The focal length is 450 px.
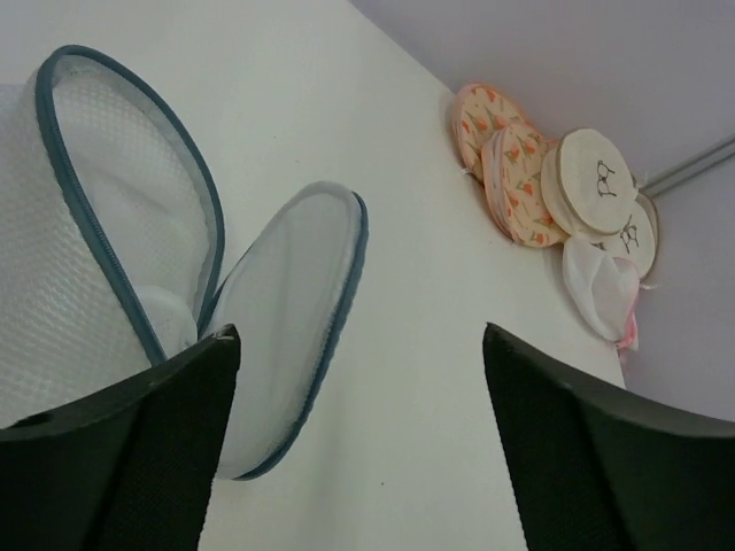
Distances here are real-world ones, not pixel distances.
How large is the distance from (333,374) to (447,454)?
12.6 centimetres

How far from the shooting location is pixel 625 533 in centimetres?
7.2

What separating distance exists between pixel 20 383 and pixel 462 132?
0.572m

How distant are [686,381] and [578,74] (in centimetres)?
48.9

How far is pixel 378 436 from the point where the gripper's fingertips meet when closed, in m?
0.223

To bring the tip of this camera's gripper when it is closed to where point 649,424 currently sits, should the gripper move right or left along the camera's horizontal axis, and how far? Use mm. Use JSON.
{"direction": "right", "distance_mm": 48}

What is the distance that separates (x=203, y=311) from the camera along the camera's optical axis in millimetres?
297

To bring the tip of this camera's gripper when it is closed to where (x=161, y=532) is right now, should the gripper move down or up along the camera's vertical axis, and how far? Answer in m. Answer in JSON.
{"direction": "down", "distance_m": 0.033}

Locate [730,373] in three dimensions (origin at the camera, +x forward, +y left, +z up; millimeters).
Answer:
(611, -503, -133)

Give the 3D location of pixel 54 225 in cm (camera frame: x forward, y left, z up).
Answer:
(15.2, 10.6, 1.8)

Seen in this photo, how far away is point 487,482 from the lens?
0.397m

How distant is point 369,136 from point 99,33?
27.3cm

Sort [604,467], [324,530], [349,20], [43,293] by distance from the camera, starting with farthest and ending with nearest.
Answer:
[349,20] → [324,530] → [43,293] → [604,467]

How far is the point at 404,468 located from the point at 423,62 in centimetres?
60.8

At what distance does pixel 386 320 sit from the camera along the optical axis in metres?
0.405

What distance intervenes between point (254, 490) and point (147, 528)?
8.03 inches

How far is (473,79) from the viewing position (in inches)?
28.24

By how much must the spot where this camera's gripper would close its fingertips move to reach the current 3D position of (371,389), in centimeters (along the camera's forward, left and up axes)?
(21.3, -0.7, -7.0)

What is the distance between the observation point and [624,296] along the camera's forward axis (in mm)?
573

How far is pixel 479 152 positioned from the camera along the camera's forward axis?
0.623m

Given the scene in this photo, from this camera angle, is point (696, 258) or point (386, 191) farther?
point (696, 258)

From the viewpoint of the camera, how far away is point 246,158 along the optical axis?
1.267 ft

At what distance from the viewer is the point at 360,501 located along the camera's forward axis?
0.314 metres

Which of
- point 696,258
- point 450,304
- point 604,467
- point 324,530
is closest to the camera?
point 604,467

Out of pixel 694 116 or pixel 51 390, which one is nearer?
pixel 51 390

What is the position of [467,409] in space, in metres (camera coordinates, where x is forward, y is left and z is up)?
(0.422, -0.097, -0.125)

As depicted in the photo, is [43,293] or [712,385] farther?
[712,385]
